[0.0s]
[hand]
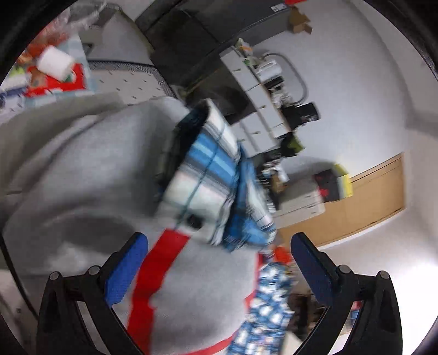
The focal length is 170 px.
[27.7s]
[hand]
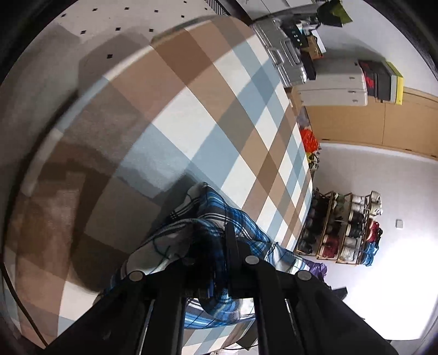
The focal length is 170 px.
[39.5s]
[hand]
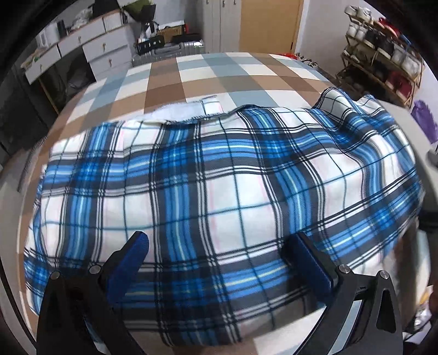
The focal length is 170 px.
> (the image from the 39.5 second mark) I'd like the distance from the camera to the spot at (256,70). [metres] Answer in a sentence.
From where the picture was taken, the spot at (256,70) is about 0.28 meters away.
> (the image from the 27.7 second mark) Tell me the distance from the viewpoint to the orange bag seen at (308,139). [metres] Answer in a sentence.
In camera coordinates, the orange bag seen at (308,139) has a depth of 1.55 meters.
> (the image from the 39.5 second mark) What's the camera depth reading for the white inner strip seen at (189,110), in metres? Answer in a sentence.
As far as I can tell, the white inner strip seen at (189,110) is 0.17 meters from the camera.
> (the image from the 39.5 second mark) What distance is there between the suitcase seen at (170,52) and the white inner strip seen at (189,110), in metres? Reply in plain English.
Straight-line distance, the suitcase seen at (170,52) to the white inner strip seen at (189,110): 0.93 meters.
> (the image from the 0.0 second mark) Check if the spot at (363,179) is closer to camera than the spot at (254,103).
nope
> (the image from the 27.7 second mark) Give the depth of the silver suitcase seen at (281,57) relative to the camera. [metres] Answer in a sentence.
The estimated depth of the silver suitcase seen at (281,57) from the camera is 0.69 meters.
